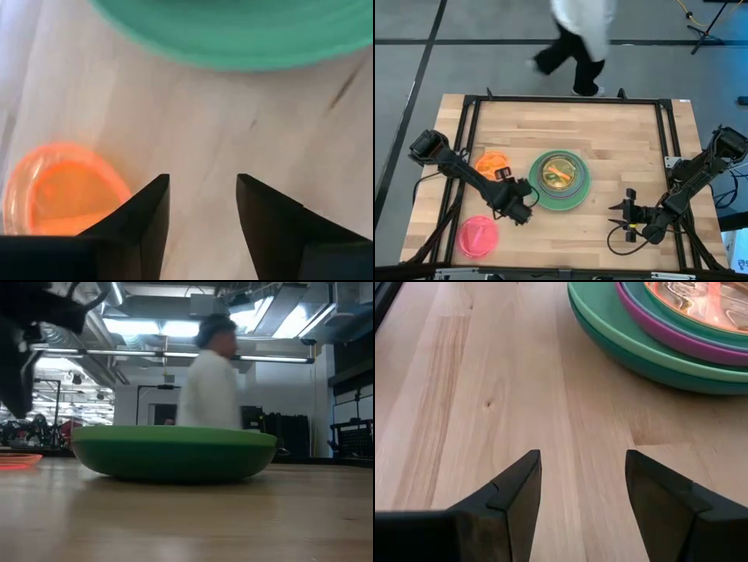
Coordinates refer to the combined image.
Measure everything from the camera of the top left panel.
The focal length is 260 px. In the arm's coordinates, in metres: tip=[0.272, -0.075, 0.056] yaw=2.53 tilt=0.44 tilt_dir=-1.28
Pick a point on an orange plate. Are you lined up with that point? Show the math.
Orange plate: at (61, 188)
Spot straight below the gripper: (231, 158)
Gap right in the image ≈ -0.155 m
Gap up in the image ≈ -0.037 m
Image right, in the arm's axes = (cos(yaw), sin(yaw)) = (cos(2.53), sin(2.53)) = (-0.819, 0.574)
Image up, in the arm's axes = (-sin(yaw), cos(yaw)) = (-0.574, -0.819)
Move = gap right × image right + gap up × image up = -0.155 × (-0.819, 0.574) + (-0.037) × (-0.574, -0.819) = (0.148, -0.059) m
Target = tip + move = (0.272, -0.075) + (0.148, -0.059) = (0.420, -0.134) m
Length of the move = √(0.148² + (-0.059)²) = 0.159 m
Lined up (within 0.02 m)? 0.159 ≥ 0.02, so no
